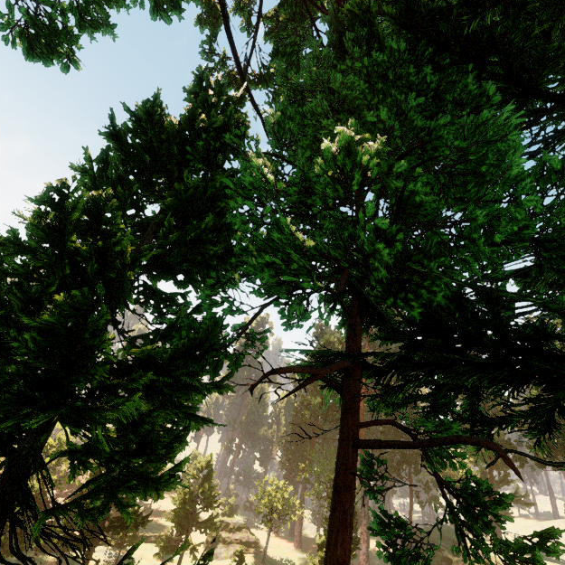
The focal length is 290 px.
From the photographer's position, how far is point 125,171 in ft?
28.3

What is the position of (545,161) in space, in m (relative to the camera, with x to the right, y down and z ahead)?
(4.86, -2.24, 5.34)

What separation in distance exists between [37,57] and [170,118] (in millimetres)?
9360

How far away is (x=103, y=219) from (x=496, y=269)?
11080mm

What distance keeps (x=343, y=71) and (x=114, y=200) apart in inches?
430

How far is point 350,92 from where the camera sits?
7306mm

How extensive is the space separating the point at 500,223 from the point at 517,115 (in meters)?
1.82

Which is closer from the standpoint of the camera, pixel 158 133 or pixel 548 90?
pixel 158 133

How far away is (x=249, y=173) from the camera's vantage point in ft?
15.2

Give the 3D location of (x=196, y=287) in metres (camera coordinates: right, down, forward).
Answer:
(-2.47, 0.15, 8.32)

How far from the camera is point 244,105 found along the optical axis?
12625 millimetres

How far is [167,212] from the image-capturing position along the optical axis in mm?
8138

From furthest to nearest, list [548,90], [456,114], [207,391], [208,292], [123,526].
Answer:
1. [123,526]
2. [548,90]
3. [456,114]
4. [208,292]
5. [207,391]

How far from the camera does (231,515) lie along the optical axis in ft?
163

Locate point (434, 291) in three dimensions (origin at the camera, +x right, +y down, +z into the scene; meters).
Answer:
(2.87, 0.17, 5.46)

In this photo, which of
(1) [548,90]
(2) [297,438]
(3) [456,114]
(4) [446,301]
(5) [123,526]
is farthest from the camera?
(2) [297,438]

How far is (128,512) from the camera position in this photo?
5.33 meters

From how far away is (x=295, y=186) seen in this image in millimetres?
9408

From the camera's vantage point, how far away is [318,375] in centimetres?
597

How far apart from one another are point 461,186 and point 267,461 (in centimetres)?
8767

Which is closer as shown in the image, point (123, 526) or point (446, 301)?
point (446, 301)

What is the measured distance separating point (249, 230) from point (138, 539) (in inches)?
2286
